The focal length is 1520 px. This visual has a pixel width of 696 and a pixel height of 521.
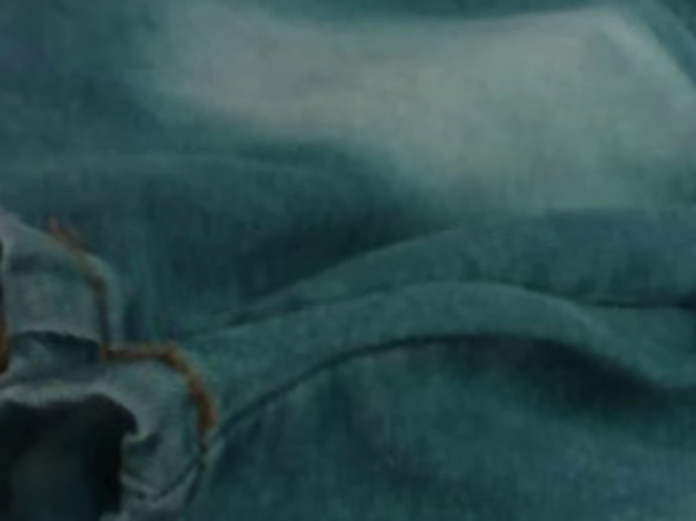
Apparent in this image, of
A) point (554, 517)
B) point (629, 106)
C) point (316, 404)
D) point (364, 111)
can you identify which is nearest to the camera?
point (316, 404)

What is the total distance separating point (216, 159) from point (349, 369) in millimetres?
58

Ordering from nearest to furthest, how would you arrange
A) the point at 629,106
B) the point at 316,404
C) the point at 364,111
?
the point at 316,404 → the point at 364,111 → the point at 629,106

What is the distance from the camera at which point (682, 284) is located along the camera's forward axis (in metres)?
0.359

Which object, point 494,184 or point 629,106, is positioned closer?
point 494,184

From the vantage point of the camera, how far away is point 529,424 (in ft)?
0.979

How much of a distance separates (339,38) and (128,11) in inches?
2.39

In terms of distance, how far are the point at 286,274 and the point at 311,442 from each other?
2.04 inches

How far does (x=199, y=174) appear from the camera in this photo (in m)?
0.288

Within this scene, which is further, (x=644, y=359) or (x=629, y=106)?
(x=629, y=106)

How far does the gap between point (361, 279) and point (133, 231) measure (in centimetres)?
4.9

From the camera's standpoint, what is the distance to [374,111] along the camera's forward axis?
34.6 cm

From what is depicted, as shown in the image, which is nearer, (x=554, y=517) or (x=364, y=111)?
(x=554, y=517)

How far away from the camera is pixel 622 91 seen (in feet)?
1.360

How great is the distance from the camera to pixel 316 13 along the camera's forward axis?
395 millimetres

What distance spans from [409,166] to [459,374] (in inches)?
2.63

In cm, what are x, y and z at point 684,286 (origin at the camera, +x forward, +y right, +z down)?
(35.9, 8.0, 0.6)

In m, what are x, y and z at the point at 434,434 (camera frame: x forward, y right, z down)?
(0.277, 0.016, 0.032)

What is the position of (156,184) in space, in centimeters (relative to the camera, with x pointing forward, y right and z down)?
(27.6, -3.4, -1.4)

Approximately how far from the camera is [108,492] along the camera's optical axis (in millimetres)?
235

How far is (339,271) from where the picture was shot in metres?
0.292

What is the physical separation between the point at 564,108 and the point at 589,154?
13 mm

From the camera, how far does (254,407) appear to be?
0.243 meters
